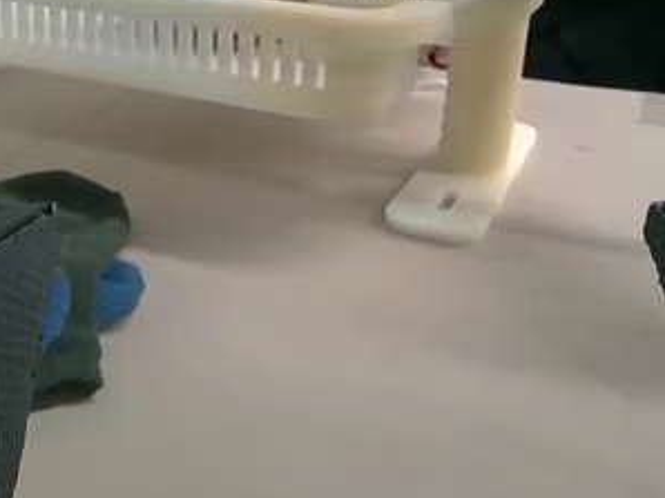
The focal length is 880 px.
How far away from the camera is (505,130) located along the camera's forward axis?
0.435 metres

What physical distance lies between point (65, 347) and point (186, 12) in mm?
141

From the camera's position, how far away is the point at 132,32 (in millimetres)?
354

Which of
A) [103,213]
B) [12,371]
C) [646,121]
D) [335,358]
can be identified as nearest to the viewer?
[12,371]

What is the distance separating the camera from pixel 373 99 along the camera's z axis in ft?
1.143

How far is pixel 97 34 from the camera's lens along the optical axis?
0.363 metres

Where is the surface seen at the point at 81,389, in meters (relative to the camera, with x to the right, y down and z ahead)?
(-0.076, 0.043, 0.268)

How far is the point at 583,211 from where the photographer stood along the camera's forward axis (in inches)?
16.45

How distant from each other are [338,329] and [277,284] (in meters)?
0.039

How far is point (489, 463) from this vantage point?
0.248m

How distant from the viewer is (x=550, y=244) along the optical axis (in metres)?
0.384

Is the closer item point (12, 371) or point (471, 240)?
point (12, 371)

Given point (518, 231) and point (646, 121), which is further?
point (646, 121)

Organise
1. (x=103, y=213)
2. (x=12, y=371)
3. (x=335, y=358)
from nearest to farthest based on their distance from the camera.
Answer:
(x=12, y=371)
(x=335, y=358)
(x=103, y=213)

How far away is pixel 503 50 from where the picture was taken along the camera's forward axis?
1.337 feet

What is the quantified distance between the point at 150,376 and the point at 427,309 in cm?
10.6

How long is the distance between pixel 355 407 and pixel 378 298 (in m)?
0.073

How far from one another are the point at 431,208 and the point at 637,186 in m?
0.115

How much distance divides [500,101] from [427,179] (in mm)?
51

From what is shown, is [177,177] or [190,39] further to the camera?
[177,177]

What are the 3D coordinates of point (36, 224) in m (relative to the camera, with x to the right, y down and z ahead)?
(-0.031, -0.002, 0.091)

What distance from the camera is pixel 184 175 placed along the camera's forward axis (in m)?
0.435

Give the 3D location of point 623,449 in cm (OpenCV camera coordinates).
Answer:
(8.1, 5.6, 25.7)
